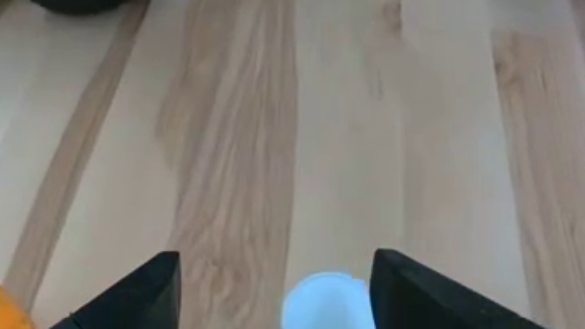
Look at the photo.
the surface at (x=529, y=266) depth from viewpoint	20.5 cm
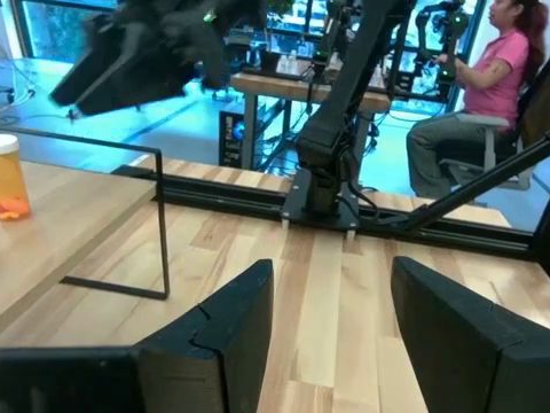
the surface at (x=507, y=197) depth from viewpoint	277.6 cm
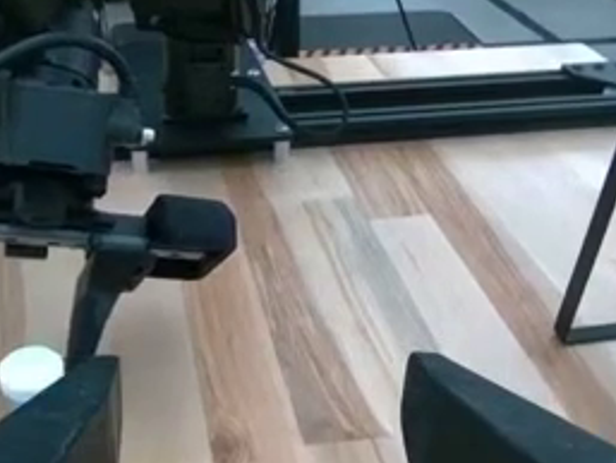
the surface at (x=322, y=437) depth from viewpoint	36.8 cm
